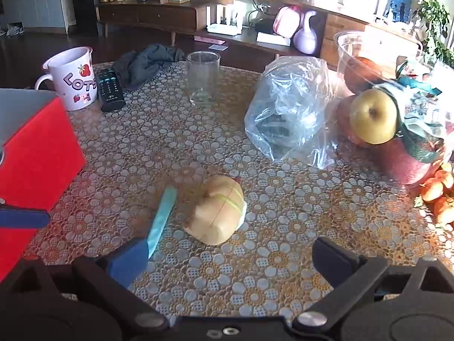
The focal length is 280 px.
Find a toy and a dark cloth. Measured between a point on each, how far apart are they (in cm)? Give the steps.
Toy: at (217, 215), depth ≈ 23.7 cm
Dark cloth: at (149, 63), depth ≈ 50.2 cm
Offset in the image plane ≈ 30.0 cm
Depth offset = 50.2 - 23.7 = 26.5 cm
Straight-line distance = √(offset in the image plane² + depth offset²) = √(30.0² + 26.5²) = 40.0 cm
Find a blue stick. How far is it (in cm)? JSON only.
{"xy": [162, 219], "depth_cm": 27.2}
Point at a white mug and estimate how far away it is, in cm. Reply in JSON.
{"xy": [73, 78], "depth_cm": 38.9}
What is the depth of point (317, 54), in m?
1.41
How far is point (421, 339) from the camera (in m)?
0.04
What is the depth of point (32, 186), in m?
0.24
